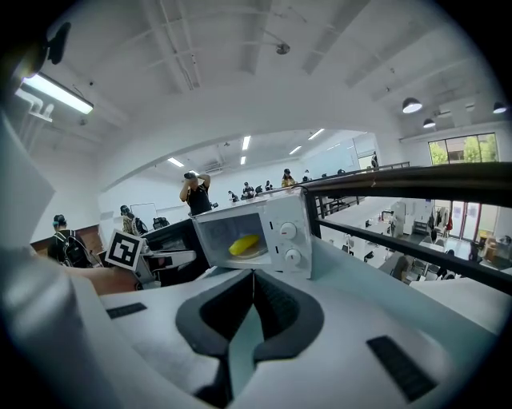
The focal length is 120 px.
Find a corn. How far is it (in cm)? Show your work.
Location: (244, 244)
Edges: (229, 252), (257, 234)
Apparent span = √((257 - 229)² + (252 - 234)²) = 33 px
Actual span ≈ 14.4 cm
Distance = focal length × actual span / apparent span = 120 × 14.4 / 33 = 52.4 cm
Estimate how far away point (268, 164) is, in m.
5.217
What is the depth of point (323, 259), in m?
0.366
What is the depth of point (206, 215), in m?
0.418
